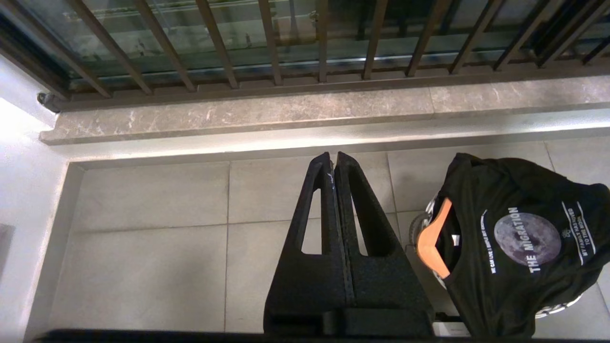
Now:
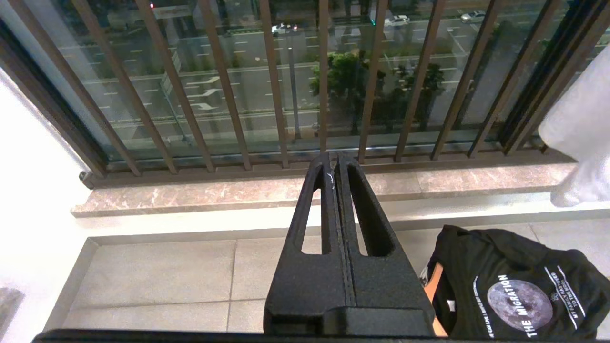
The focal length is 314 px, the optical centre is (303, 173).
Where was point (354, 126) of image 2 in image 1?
[361, 29]
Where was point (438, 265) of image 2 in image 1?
[447, 200]
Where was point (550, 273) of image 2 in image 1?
[566, 209]
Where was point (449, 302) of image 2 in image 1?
[453, 236]
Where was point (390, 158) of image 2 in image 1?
[401, 72]
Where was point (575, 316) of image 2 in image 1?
[585, 254]
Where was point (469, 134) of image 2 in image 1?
[500, 38]
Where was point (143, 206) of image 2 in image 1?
[120, 131]
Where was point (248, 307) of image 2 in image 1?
[245, 230]
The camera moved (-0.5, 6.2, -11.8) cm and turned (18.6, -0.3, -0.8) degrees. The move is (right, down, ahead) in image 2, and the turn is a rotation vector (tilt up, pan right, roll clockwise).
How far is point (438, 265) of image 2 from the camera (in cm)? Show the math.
In image 1: (447, 200)
Lens distortion: small
Corrected for the turn = (447, 200) rotated by (-18.6, 0.3, 0.8) degrees = (461, 312)
Shift in y = 312 - 265 = 47 px
Pixels from centre = 312 - 173 = 139 px
Depth = (focal length * move down - pixels from centre * move ahead) / shift = (314 * 6.2 - 139 * (-11.8)) / 47 = (1946.8 - (-1640.2)) / 47 = 3587 / 47 = 76.3 cm
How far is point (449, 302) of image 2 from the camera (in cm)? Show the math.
In image 1: (453, 236)
Lens distortion: small
Corrected for the turn = (453, 236) rotated by (-18.6, 0.3, 0.8) degrees = (473, 357)
Shift in y = 357 - 302 = 55 px
Pixels from centre = 357 - 173 = 184 px
Depth = (focal length * move down - pixels from centre * move ahead) / shift = (314 * 6.2 - 184 * (-11.8)) / 55 = (1946.8 - (-2171.2)) / 55 = 4118 / 55 = 74.9 cm
